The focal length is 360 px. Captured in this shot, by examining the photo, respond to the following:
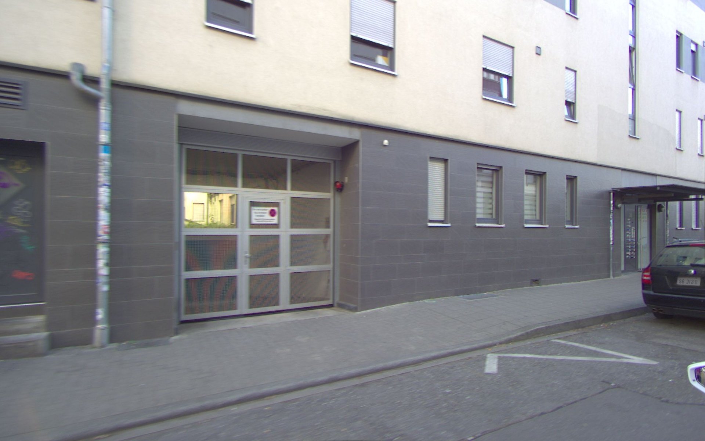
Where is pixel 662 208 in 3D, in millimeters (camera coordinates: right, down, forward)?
(10963, -502, 12909)

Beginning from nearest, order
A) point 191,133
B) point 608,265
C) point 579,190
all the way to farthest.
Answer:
point 191,133
point 579,190
point 608,265

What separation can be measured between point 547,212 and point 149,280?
30.4 ft

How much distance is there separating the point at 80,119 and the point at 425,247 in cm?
604

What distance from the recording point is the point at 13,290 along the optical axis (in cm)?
454

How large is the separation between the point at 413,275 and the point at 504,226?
2.95 metres

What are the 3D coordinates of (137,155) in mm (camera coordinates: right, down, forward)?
(-2985, -896, 4961)

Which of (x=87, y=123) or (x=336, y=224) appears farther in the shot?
(x=336, y=224)

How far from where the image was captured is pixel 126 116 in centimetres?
484

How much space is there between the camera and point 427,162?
7.68 meters

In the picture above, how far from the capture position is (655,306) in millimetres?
6286

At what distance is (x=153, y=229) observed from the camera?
200 inches

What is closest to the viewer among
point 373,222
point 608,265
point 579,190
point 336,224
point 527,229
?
point 373,222

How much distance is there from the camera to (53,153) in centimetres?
452

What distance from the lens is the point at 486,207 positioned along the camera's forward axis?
352 inches

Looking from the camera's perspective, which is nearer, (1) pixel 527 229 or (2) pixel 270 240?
(1) pixel 527 229

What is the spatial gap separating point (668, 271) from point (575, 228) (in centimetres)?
435

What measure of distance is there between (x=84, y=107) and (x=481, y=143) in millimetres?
7373

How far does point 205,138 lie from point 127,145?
4.55 feet

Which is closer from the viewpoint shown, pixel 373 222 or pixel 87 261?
pixel 87 261

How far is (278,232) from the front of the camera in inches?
269

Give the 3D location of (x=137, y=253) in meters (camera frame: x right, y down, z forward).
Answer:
(-2.98, 0.39, 4.96)

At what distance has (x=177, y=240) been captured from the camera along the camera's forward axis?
5.97m
